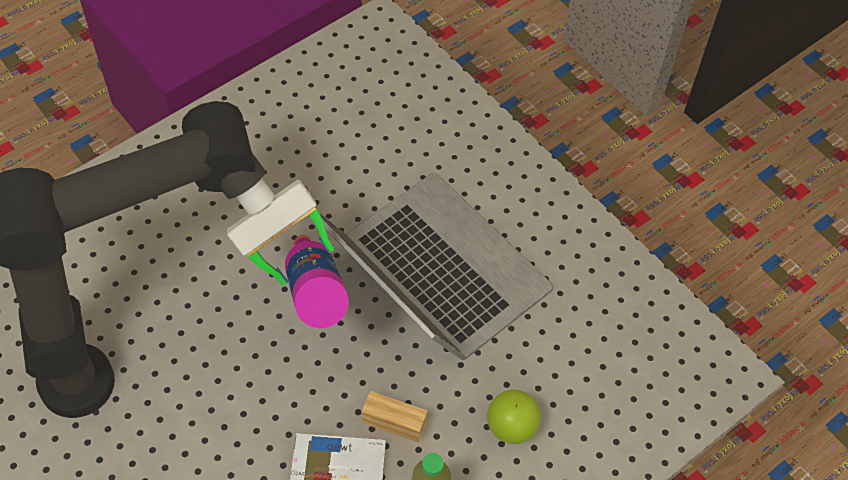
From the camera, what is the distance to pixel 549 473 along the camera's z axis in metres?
1.906

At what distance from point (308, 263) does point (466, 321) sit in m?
0.365

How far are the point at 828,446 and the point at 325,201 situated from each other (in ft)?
4.678

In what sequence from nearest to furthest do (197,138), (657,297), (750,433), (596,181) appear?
(197,138) < (657,297) < (750,433) < (596,181)

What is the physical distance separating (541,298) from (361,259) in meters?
0.351

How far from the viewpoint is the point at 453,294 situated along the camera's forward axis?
2.054 m

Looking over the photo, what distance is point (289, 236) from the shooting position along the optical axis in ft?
6.952

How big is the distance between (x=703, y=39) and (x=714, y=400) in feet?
5.769

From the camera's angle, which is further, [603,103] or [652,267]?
[603,103]

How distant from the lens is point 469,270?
6.822ft

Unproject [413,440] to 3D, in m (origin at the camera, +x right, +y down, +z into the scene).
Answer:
(-0.017, 0.316, 1.926)

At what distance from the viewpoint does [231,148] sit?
172.7 centimetres

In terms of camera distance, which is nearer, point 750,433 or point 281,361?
point 281,361

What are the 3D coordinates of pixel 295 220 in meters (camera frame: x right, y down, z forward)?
(-0.191, -0.029, 1.816)

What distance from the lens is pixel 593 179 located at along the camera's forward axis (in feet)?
10.588

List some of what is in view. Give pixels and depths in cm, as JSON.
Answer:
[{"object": "bottle", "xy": [315, 284], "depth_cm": 170.4}, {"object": "laptop", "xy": [445, 266], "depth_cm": 208.1}]

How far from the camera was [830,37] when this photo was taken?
3508 mm

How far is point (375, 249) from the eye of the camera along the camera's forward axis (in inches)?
82.47
